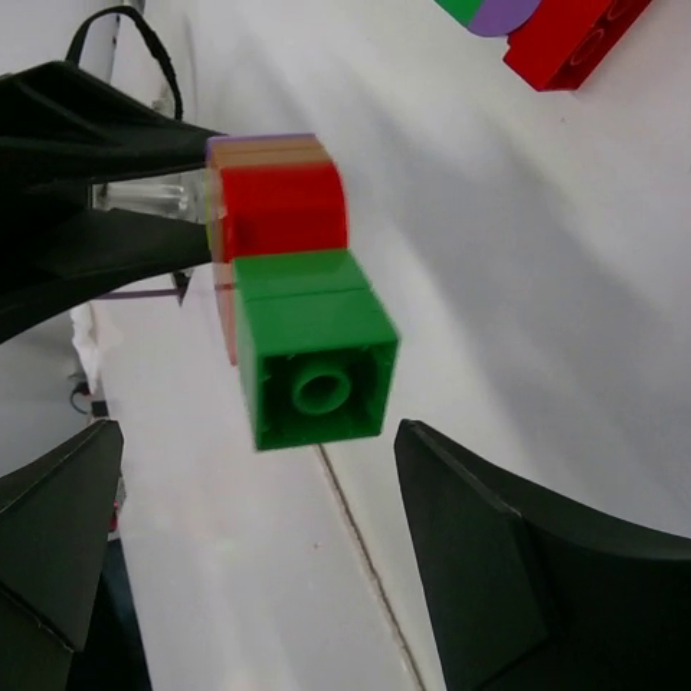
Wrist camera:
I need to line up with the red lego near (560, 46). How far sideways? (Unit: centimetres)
10.1 cm right

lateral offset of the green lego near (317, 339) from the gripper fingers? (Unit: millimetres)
13 mm right

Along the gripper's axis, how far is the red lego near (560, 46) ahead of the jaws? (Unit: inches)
4.6 in

